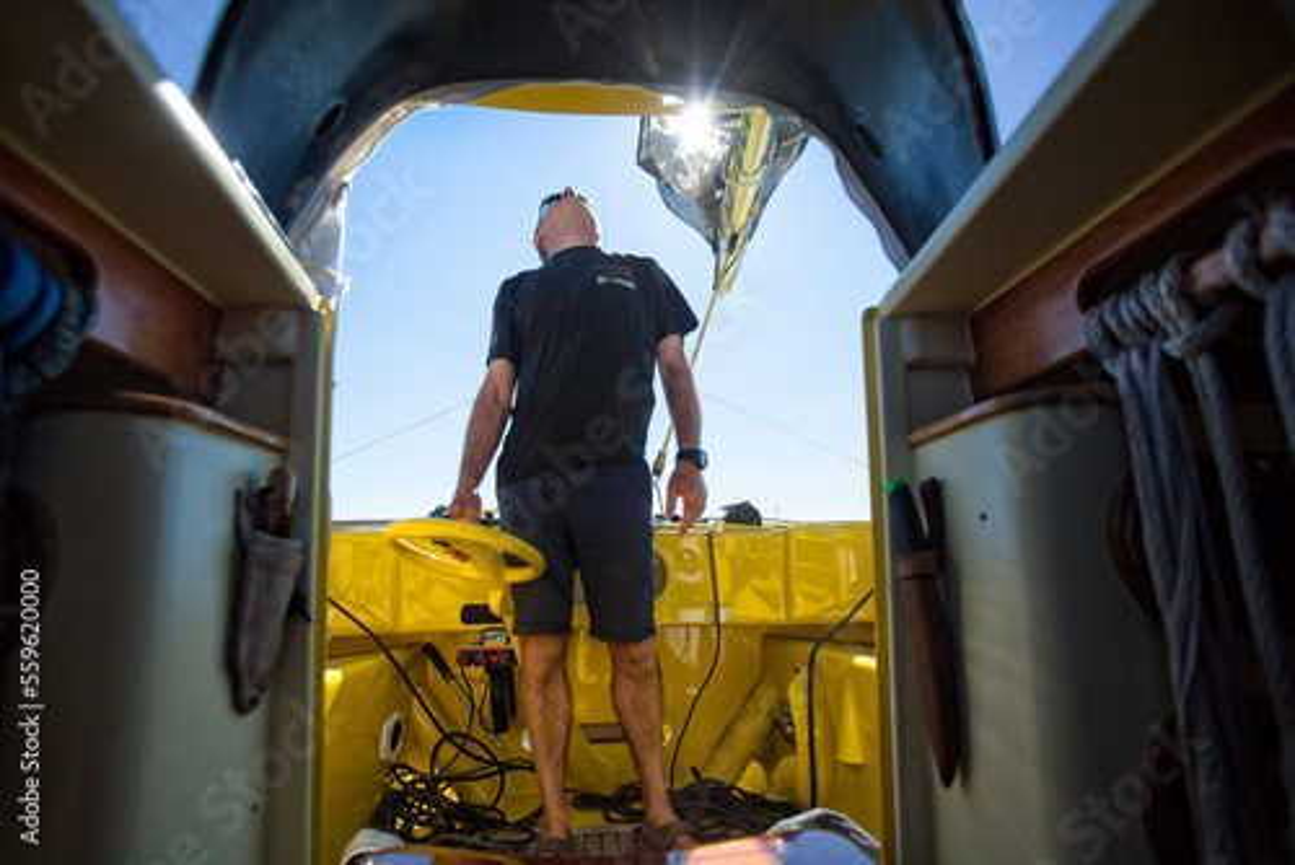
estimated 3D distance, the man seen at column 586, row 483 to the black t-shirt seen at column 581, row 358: 0.34 metres.
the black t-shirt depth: 2.17 metres.
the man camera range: 2.08 metres.
